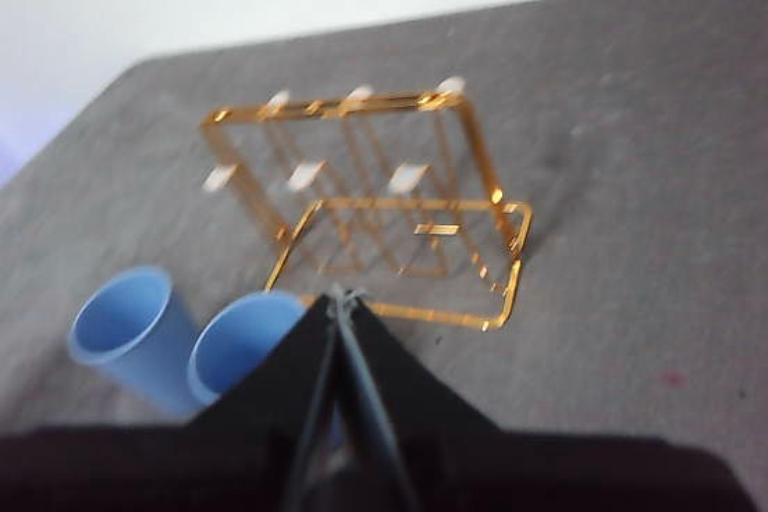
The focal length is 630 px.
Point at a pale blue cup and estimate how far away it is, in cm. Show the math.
Pixel: (245, 331)
Opposite edges: (191, 386), (285, 292)
Apparent span = √((285 − 191)² + (386 − 292)²) = 133 px
True span ≈ 8.4 cm
Distance = focal length × true span ÷ apparent span = 630 × 8.4 ÷ 133 = 39.8 cm
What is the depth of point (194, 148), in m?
0.829
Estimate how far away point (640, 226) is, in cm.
48.2
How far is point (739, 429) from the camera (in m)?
0.359
